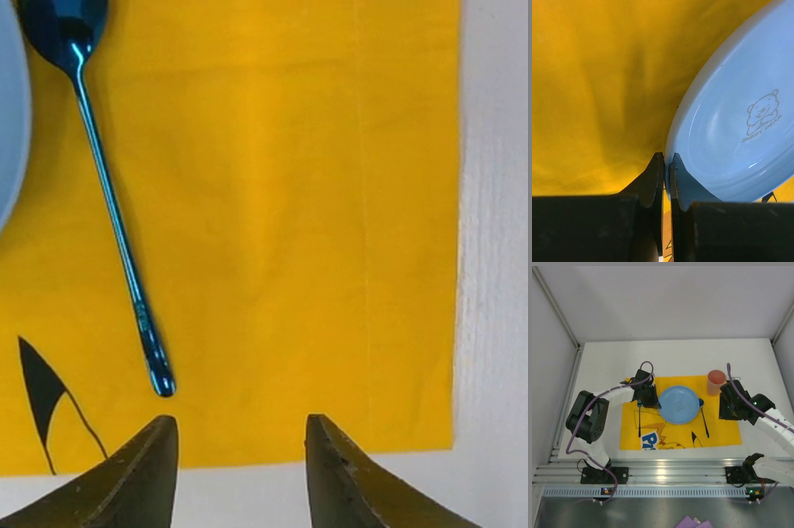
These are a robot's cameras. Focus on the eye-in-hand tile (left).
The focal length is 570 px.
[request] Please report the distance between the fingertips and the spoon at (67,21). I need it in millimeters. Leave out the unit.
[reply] 194
